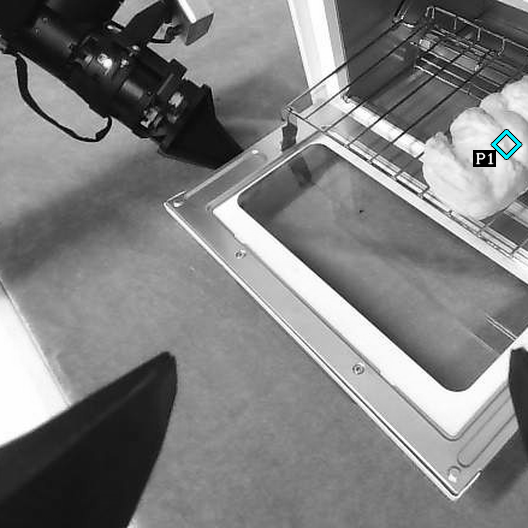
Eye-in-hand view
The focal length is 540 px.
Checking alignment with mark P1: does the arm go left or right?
right
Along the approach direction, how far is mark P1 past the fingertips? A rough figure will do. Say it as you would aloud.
twenty centimetres
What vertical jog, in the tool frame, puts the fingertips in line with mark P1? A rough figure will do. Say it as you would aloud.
up by one centimetre
